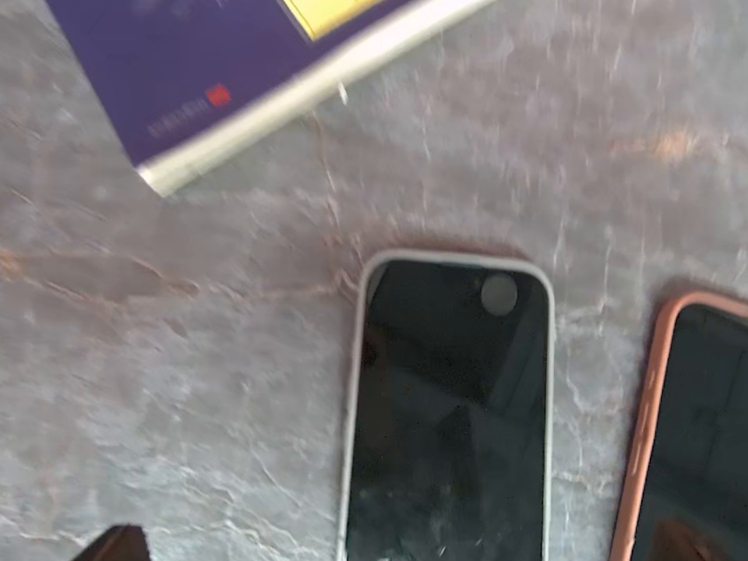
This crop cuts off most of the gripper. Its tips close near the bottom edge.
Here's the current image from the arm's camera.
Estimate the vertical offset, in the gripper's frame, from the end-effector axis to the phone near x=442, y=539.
down 8cm

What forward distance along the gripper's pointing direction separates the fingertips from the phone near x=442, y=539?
6cm

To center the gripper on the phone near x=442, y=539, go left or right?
right

